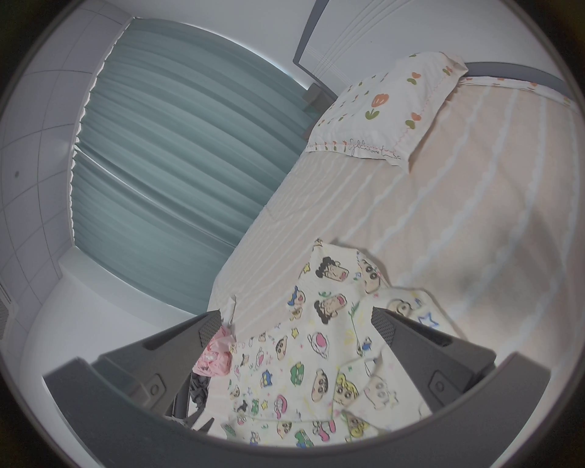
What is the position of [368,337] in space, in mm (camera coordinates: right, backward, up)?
(102, -174, -137)

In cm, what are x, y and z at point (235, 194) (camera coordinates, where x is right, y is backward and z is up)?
(-53.2, -140.6, 37.0)

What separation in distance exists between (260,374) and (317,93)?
149.5cm

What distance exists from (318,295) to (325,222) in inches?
8.14

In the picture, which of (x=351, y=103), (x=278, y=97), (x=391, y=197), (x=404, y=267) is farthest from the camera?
(x=278, y=97)

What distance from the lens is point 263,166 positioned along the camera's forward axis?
1.33 m

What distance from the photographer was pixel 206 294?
201.1 centimetres

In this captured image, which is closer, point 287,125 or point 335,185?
point 335,185

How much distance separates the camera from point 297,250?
46.7 cm

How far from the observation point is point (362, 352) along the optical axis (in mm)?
173

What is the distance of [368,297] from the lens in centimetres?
19.5

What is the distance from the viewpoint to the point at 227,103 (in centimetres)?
101.0

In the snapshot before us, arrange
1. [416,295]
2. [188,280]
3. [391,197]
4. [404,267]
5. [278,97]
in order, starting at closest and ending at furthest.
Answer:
1. [416,295]
2. [404,267]
3. [391,197]
4. [278,97]
5. [188,280]

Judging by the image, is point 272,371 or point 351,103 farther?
point 351,103

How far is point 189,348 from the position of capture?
0.05m

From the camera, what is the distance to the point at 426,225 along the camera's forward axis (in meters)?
0.19

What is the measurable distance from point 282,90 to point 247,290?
152.4 cm

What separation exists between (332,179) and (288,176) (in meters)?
0.60

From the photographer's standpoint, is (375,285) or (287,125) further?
(287,125)

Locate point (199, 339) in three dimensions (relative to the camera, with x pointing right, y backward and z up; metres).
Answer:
(-0.046, -0.062, -0.052)

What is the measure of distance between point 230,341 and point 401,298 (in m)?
0.59

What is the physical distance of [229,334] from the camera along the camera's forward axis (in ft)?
1.79

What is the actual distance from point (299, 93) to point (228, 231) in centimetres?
149.0
